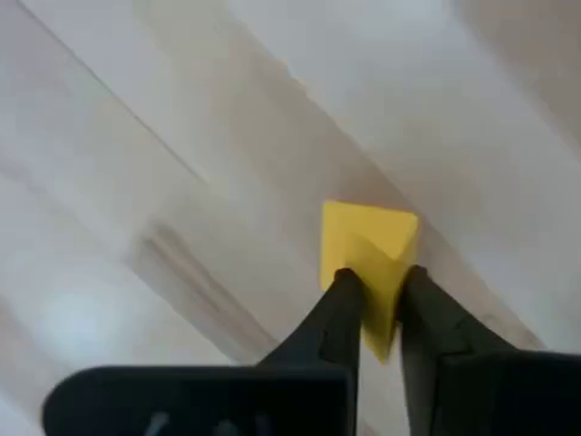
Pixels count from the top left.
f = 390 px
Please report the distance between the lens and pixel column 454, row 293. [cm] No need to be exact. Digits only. 12
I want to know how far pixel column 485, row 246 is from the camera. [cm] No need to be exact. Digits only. 11
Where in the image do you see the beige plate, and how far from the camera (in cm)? beige plate not found
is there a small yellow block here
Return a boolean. true
